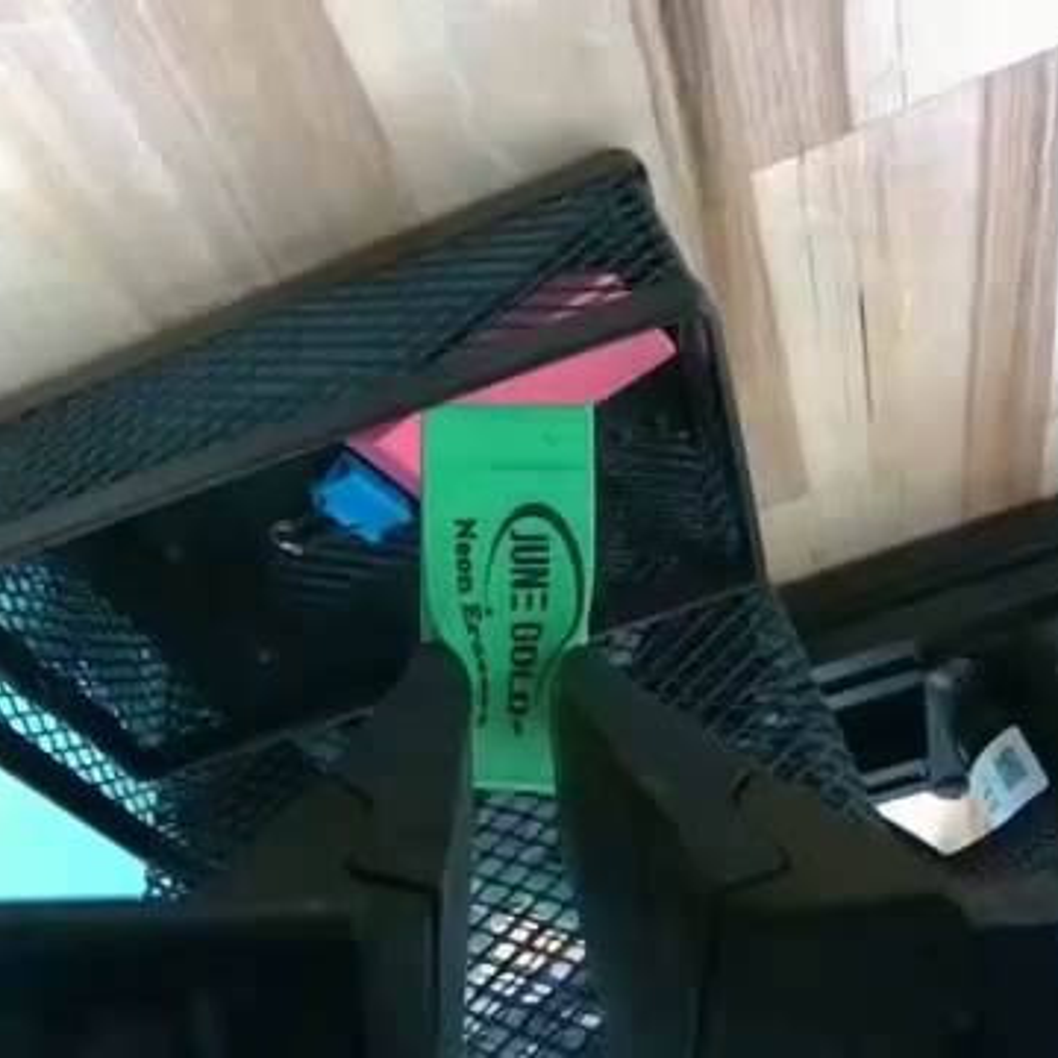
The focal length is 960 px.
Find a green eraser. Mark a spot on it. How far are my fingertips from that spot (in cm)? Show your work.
Where the fingertips would meet: pixel (530, 684), depth ≈ 10.9 cm
Green eraser: pixel (506, 454), depth ≈ 9.9 cm
Forward = object depth - fingertip depth = 9.9 - 10.9 = -1.0 cm
Right of the fingertips ≈ -0.3 cm
Down from the fingertips ≈ -2.5 cm
Total distance = √(forward² + right² + down²) = √((-1.0)² + (-0.3)² + (-2.5)²) = 2.7 cm
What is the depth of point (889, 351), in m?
0.156
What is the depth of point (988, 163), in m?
0.134
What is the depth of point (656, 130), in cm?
12.6
